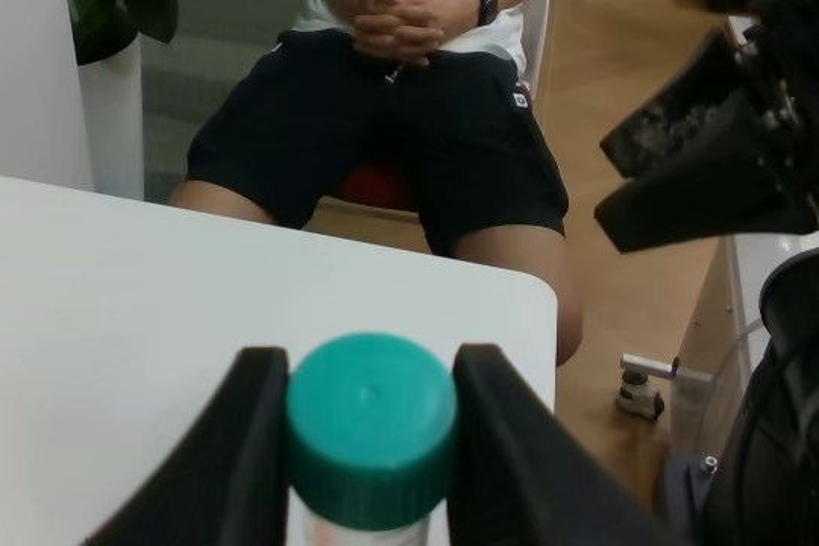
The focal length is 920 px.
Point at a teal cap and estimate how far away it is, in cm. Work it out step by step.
Location: (372, 401)
Edge pixels: (287, 432), (454, 432)
Size in the image = 454 - 287 = 167 px
True size ≈ 1.8 cm
Depth = focal length · true size / size in the image = 920 · 1.8 / 167 = 9.9 cm
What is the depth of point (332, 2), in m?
1.199
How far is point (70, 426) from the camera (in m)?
0.542
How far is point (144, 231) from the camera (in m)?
0.700
